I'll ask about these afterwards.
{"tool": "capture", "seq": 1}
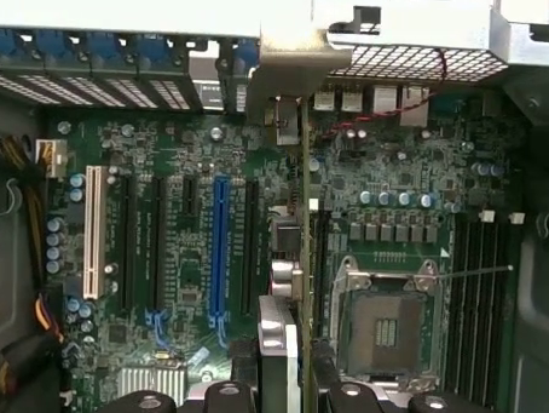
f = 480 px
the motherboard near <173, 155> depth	31.5 cm
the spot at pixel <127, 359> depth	31.7 cm
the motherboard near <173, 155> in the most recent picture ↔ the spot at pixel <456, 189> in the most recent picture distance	19.3 cm
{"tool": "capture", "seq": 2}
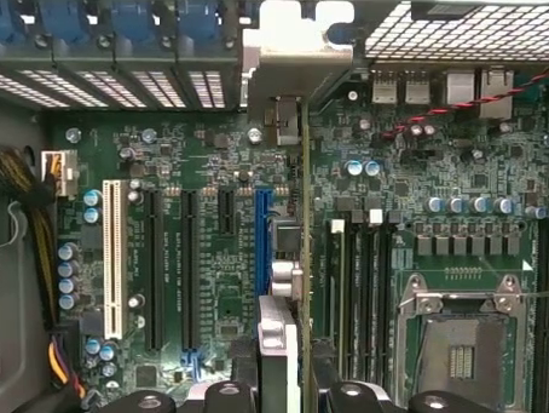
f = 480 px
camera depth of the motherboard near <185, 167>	26.4 cm
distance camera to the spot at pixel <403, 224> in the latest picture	27.5 cm
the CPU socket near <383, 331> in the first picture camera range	32.8 cm
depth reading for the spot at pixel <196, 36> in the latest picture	14.9 cm
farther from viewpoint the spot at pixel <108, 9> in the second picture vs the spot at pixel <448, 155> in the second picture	The spot at pixel <448, 155> in the second picture
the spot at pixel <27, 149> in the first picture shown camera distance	29.3 cm
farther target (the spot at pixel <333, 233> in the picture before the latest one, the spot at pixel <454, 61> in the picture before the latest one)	The spot at pixel <333, 233> in the picture before the latest one
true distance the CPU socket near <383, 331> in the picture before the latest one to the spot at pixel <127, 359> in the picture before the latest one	17.5 cm
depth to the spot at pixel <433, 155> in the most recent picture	26.2 cm
